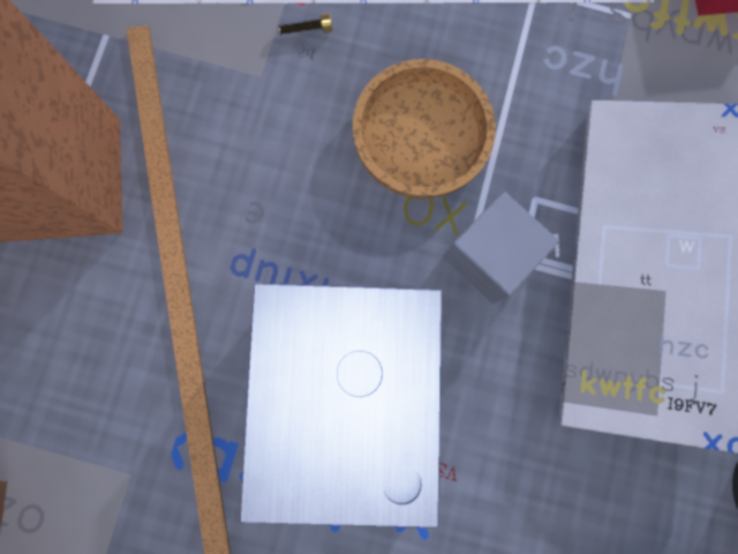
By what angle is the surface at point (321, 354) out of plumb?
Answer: 90 deg
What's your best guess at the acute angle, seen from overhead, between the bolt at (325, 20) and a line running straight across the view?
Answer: 10 deg
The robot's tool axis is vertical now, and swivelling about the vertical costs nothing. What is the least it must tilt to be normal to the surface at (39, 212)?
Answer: 90 deg
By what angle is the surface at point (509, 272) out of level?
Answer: 0 deg
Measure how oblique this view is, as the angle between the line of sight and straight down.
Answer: 9 deg
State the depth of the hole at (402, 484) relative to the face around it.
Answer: 4 mm
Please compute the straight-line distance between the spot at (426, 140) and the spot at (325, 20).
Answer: 80 mm
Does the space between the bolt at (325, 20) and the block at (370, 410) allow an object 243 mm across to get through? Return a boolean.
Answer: False
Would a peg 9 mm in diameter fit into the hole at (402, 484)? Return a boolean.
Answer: True
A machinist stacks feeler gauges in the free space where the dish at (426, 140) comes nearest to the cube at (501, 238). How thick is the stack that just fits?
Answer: 15 mm
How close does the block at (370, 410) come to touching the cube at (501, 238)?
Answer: 23 mm
